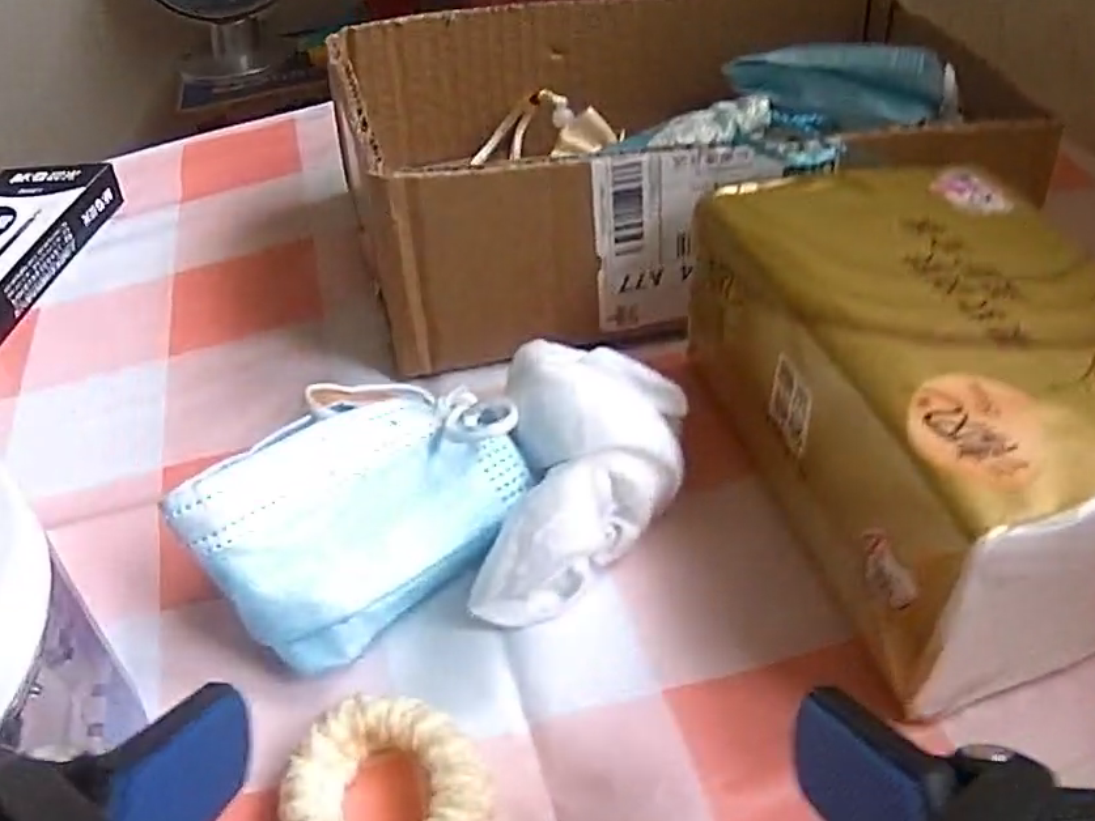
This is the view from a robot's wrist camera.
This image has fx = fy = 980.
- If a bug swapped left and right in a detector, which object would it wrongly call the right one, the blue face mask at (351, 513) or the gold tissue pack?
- The blue face mask.
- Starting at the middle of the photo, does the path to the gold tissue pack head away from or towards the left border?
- Away from.
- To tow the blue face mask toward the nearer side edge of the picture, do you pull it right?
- No.
